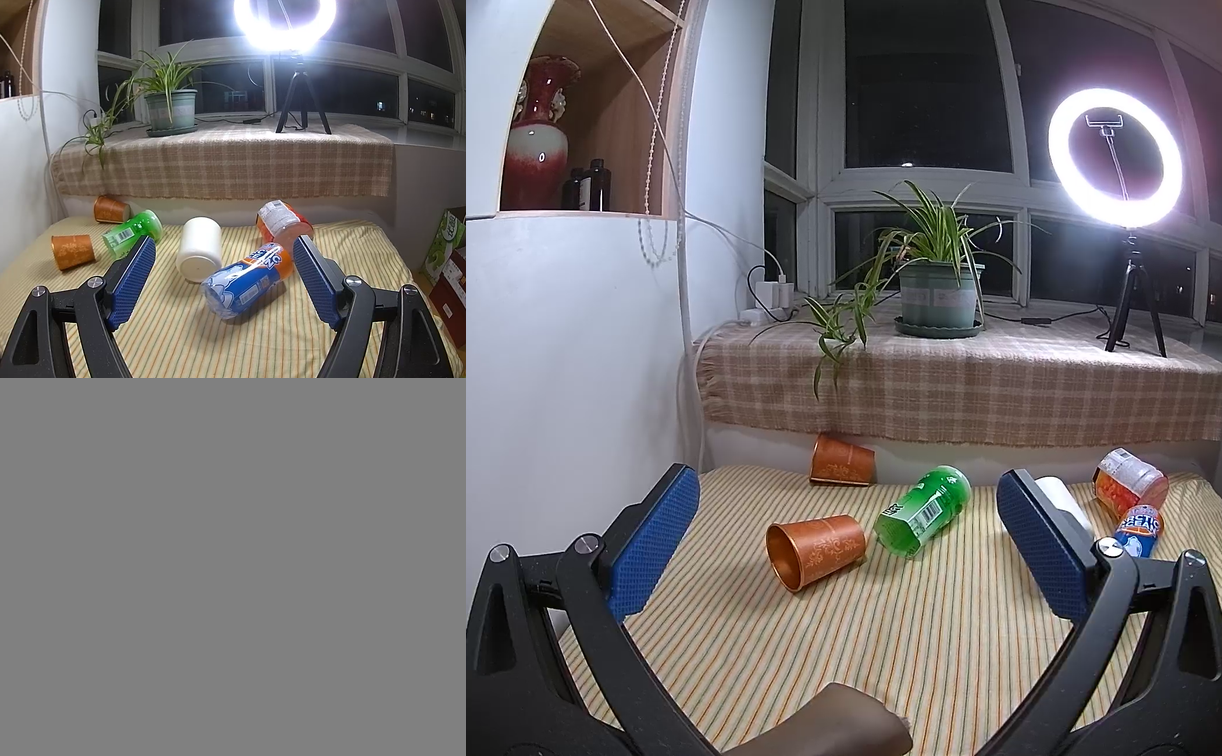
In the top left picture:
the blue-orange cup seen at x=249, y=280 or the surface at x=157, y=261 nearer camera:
The blue-orange cup seen at x=249, y=280.
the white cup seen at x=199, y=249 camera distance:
30.7 centimetres.
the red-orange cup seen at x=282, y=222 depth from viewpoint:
34.1 centimetres.
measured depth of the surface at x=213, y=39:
97.1 centimetres.
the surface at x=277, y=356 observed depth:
19.7 centimetres.
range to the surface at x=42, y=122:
44.9 centimetres.
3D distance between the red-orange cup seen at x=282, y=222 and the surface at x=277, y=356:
20.6 centimetres.
